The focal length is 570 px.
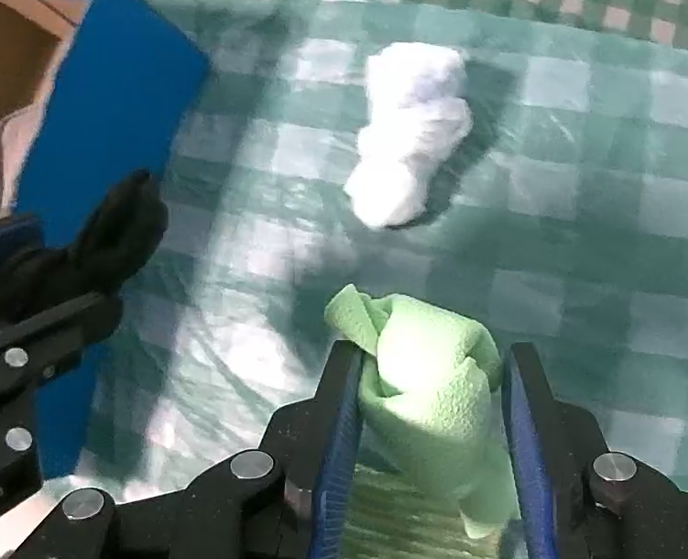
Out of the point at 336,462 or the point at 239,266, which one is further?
the point at 239,266

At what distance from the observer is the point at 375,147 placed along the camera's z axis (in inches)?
10.46

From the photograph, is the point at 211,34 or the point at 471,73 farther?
the point at 211,34

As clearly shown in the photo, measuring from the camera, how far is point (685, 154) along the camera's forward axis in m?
0.24

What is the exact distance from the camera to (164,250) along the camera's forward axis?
346 millimetres

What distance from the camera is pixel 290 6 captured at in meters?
0.34

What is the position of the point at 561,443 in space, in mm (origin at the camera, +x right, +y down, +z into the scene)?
(32, 26, 80)

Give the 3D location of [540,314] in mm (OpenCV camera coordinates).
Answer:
(95, 18, 263)

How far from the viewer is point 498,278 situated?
0.27 meters

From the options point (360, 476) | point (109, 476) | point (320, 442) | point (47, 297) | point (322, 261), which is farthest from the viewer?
point (109, 476)

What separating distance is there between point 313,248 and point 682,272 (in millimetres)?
194

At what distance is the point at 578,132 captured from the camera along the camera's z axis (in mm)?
265

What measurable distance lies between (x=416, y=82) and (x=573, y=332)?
0.464 feet

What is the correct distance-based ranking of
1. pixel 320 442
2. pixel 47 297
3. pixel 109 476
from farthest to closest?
pixel 109 476
pixel 47 297
pixel 320 442

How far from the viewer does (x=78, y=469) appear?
0.35 m

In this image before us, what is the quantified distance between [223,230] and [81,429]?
17.3 centimetres

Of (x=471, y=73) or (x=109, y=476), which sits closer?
(x=471, y=73)

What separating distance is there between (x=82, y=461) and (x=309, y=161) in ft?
0.85

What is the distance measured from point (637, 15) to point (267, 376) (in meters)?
0.60

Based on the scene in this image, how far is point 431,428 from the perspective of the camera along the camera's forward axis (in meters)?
0.10

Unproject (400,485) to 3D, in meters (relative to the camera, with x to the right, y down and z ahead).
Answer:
(0.025, 0.102, 0.264)

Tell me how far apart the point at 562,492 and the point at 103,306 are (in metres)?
0.15

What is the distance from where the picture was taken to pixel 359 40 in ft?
1.04
